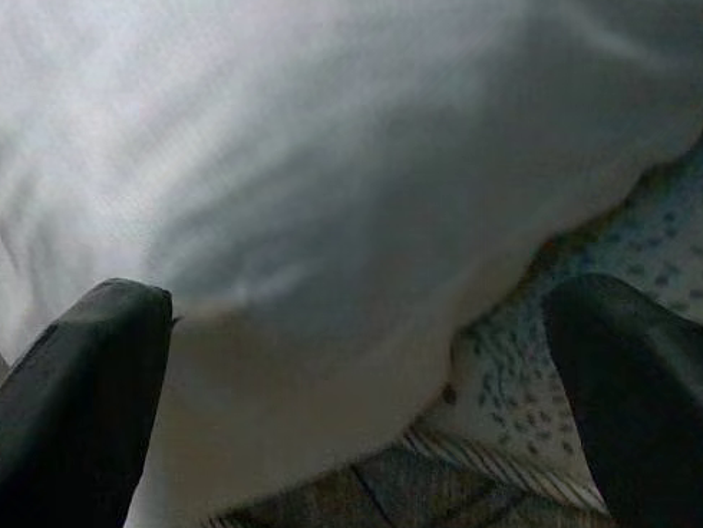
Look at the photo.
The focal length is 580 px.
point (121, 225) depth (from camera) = 0.107 meters
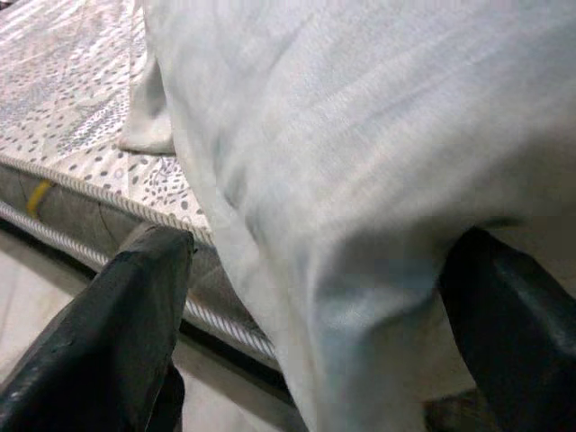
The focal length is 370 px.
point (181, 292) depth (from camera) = 0.092 meters
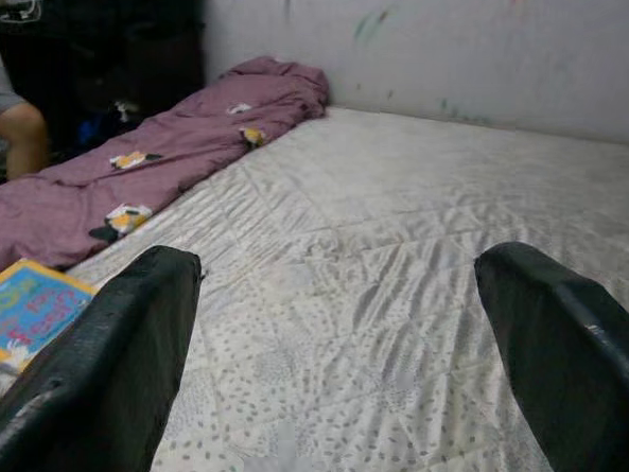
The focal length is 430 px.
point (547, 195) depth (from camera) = 0.940 meters
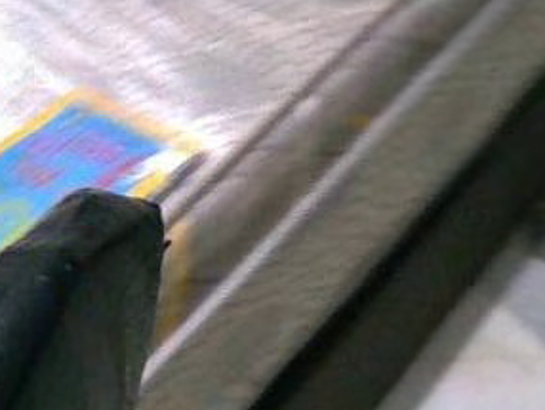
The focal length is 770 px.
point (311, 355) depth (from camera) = 0.711 meters
